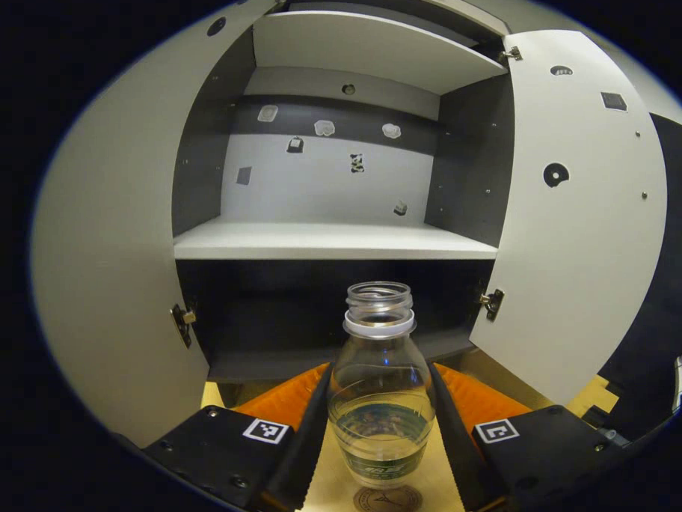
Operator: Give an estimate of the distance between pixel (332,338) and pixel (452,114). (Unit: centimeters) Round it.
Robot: 60 centimeters
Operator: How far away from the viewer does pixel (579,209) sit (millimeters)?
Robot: 173 millimeters
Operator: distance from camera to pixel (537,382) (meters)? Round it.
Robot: 0.20 meters
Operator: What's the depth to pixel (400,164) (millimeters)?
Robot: 514 millimeters
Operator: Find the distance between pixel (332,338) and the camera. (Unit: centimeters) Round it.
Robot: 36 centimeters
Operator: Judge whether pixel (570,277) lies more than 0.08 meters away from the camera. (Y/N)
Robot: Y
